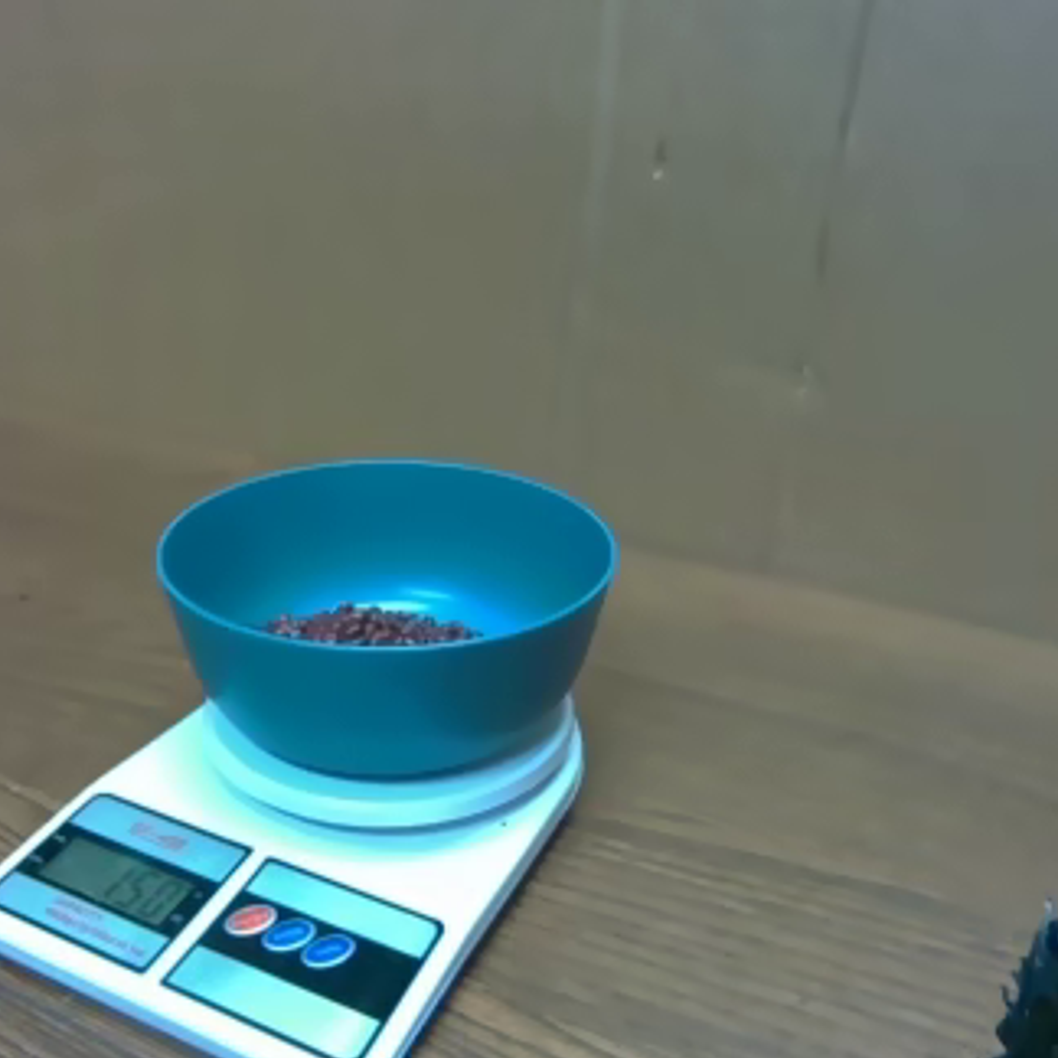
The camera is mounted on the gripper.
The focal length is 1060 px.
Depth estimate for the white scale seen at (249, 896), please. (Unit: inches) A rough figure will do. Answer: Around 13 in.
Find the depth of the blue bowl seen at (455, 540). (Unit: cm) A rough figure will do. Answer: Depth: 47 cm.
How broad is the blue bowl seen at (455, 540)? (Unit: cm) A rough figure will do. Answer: About 14 cm.
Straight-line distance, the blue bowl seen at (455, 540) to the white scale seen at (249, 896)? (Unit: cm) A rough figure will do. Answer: About 19 cm apart.
